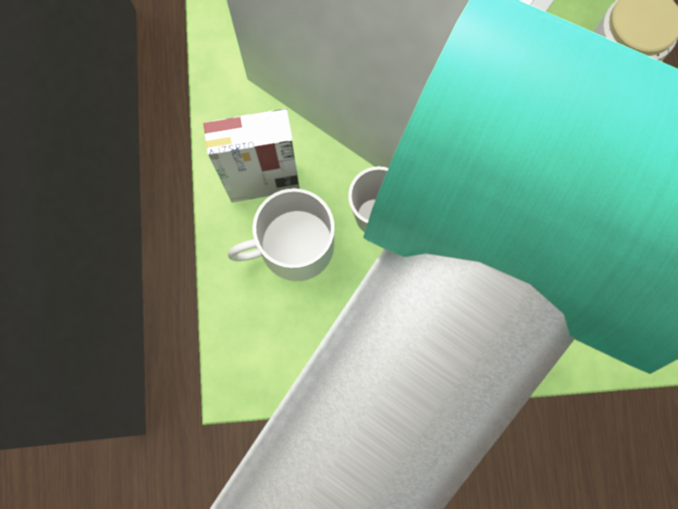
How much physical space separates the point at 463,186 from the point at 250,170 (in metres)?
0.59

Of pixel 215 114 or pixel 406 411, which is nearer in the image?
pixel 406 411

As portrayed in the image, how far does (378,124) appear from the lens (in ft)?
2.61

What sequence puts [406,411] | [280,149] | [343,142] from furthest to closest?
[343,142] > [280,149] > [406,411]

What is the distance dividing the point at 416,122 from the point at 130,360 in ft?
4.26

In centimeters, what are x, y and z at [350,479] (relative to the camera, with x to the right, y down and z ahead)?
(0.4, 8.7, 28.2)

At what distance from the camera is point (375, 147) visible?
864 millimetres

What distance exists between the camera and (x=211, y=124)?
2.466 feet

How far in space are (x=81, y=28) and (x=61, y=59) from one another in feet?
0.48

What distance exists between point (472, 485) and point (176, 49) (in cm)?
116.5

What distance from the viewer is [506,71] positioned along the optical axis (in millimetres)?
240

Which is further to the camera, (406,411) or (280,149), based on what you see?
(280,149)

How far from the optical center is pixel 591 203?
236 mm

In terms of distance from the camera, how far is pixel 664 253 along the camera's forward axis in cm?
23.5

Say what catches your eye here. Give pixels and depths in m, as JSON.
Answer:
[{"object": "box", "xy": [252, 154], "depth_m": 0.769}]

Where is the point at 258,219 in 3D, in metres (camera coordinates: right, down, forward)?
(-0.091, -0.040, 0.834)

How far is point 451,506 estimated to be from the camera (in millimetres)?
1484

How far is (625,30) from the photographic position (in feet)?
2.77
